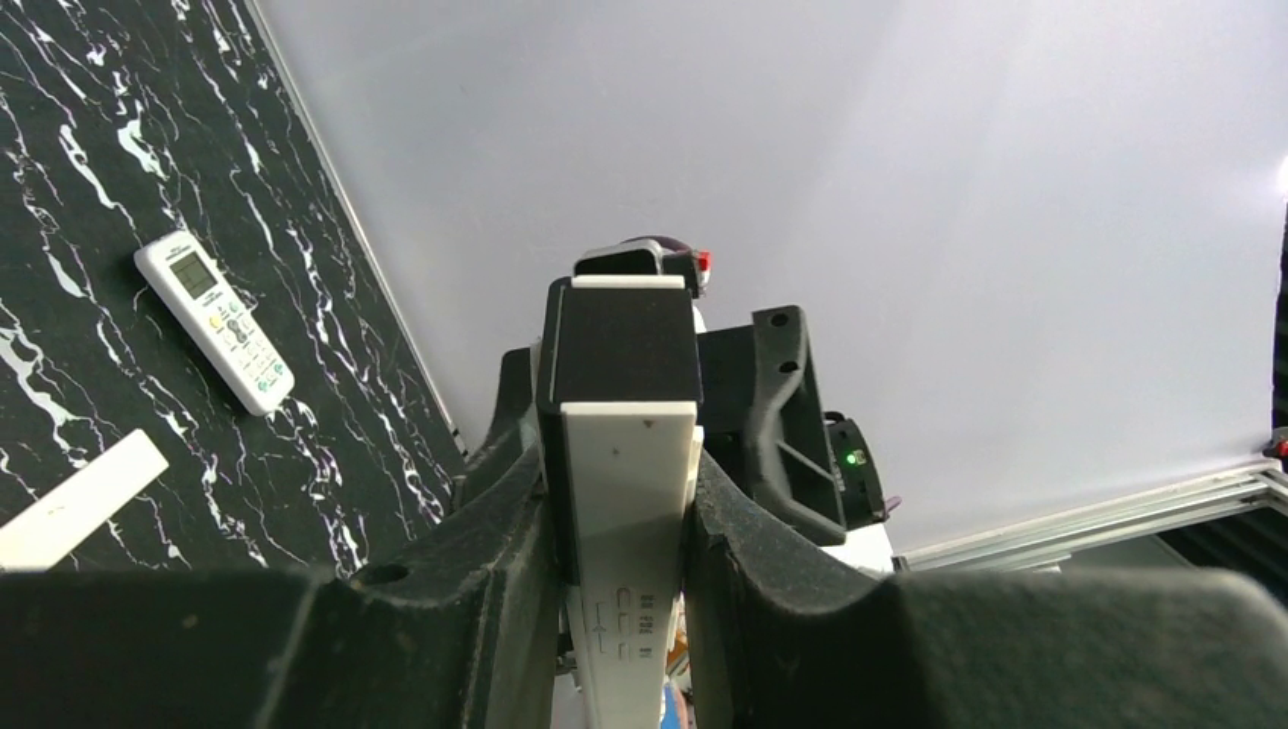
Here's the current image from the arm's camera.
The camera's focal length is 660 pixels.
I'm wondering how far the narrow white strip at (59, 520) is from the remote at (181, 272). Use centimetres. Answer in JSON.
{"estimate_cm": 17.1}
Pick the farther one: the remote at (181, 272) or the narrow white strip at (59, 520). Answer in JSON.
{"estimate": "remote"}
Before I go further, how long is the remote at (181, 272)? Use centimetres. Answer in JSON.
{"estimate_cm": 13.1}
